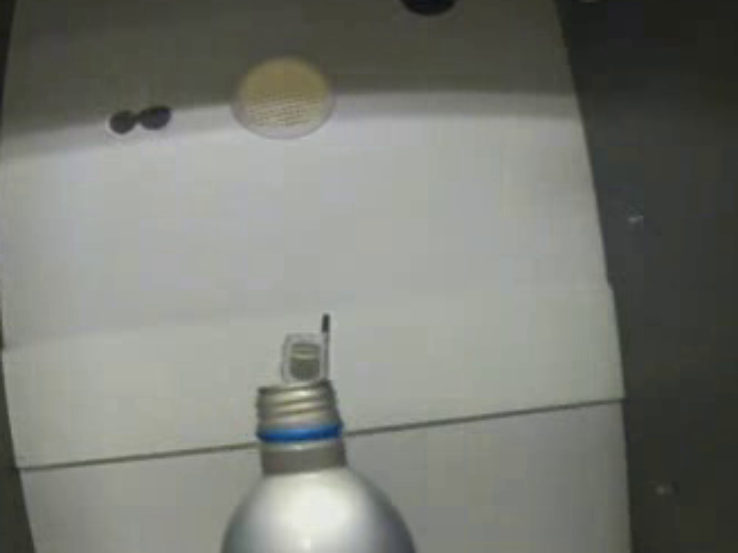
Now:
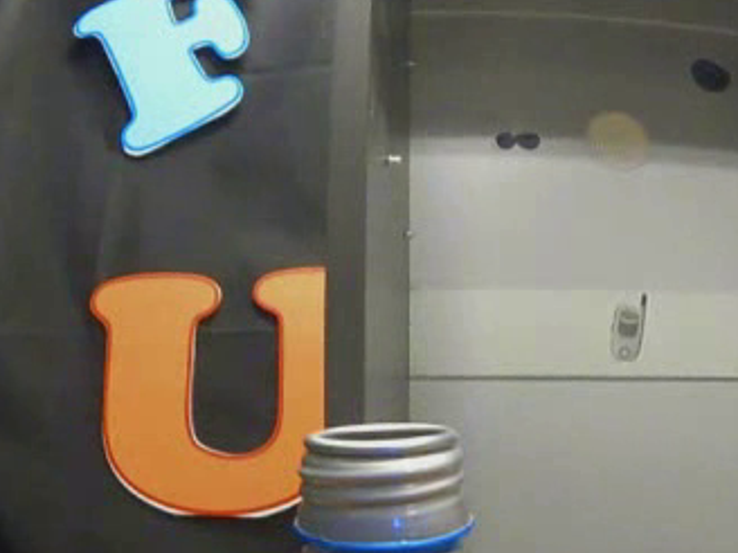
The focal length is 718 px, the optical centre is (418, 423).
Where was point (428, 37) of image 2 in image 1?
[27, 2]
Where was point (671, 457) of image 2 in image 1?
hidden
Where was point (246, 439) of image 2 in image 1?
out of view
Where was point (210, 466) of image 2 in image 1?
out of view
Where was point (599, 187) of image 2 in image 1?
[253, 166]
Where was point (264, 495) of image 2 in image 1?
out of view
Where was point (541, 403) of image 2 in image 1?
[191, 487]
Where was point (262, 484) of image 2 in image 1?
out of view
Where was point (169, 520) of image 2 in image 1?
out of view
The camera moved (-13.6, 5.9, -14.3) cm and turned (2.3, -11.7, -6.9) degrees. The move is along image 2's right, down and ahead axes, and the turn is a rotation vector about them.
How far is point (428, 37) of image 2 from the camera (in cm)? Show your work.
Same point in image 1: (27, 2)
Lens distortion: too large to triangulate
Depth by eye ≈ 53.4 cm
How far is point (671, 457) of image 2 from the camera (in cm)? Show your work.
Same point in image 1: hidden, so can't triangulate
Depth by eye ≈ 51.2 cm
